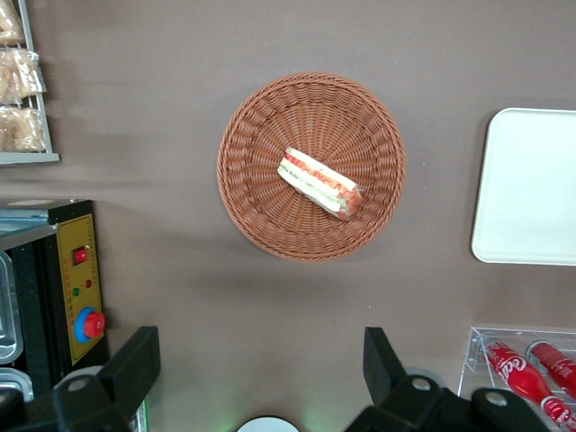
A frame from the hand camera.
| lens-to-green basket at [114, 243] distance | not in this picture |
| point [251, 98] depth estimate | 52.4 centimeters |
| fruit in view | NO |
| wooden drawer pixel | not visible |
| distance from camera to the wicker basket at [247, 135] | 56.3 centimeters |
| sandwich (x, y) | [319, 183] |
